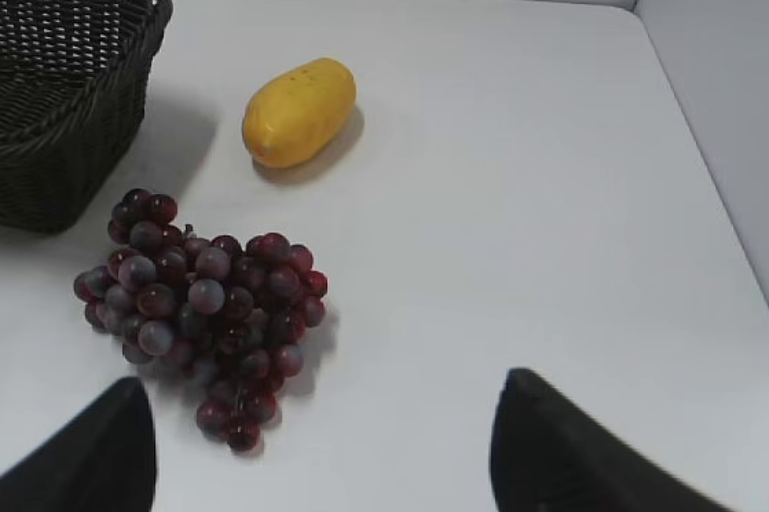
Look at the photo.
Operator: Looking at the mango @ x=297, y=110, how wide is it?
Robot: Probably around 6.3 cm.
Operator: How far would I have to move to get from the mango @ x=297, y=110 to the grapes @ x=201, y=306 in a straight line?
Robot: I'd say 19.3 cm.
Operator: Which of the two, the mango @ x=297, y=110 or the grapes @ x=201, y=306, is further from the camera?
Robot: The mango lies farther out.
